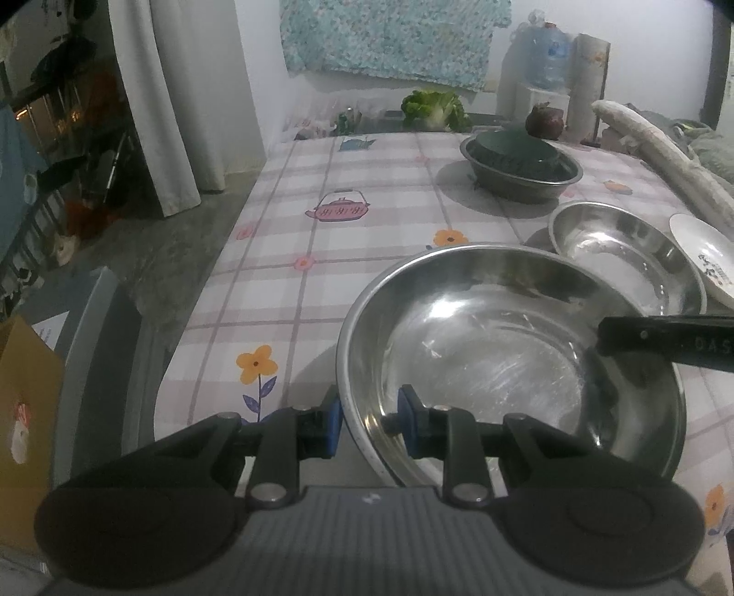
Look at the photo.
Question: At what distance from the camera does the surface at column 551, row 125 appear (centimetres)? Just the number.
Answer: 62.8

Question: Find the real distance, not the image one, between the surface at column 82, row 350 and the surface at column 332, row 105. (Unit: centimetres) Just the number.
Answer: 204.7

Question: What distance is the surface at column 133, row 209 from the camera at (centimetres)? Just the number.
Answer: 157.9

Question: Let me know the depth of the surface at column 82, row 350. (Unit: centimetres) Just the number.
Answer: 40.2

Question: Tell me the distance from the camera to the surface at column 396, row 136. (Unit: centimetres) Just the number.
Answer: 55.7

